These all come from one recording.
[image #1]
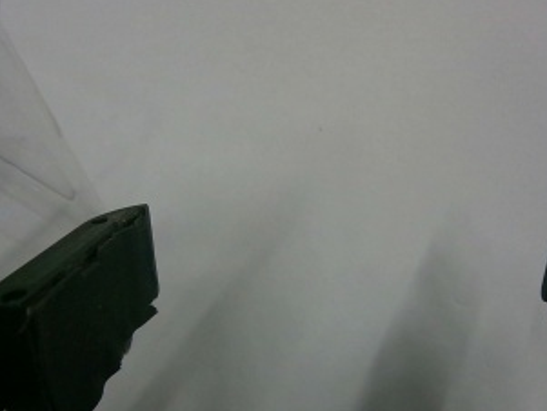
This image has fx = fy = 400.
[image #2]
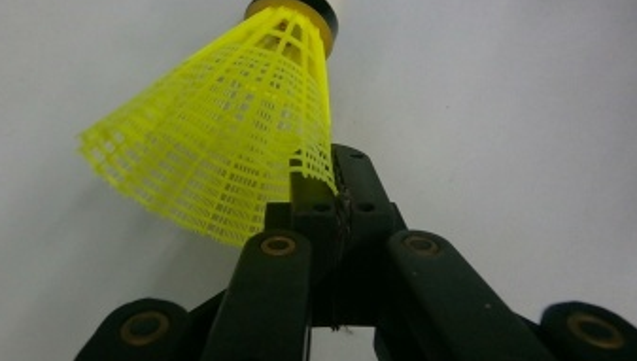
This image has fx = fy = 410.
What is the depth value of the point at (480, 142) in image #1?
It's about 162 millimeters away.
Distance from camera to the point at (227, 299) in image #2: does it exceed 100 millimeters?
no
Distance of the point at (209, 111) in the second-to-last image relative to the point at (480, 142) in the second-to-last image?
It's about 115 millimeters.
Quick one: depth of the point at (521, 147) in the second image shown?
That's 148 millimeters.
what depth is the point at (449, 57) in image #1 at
Close to 191 millimeters.
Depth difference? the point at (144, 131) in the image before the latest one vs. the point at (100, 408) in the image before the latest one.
Looks like 48 millimeters.
